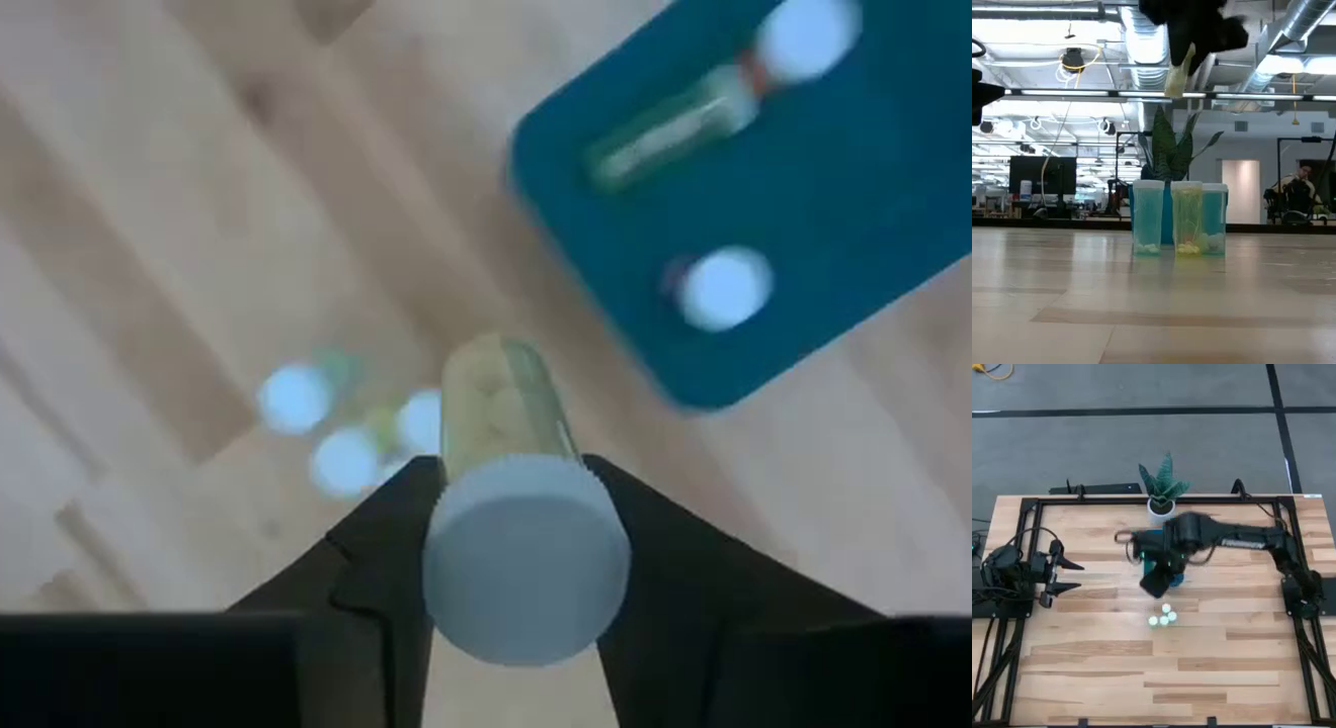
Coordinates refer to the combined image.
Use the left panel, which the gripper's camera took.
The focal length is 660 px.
Question: Am I, at my fingertips, closer than 10 mm to the white cap @ (521, 557)?
Answer: no

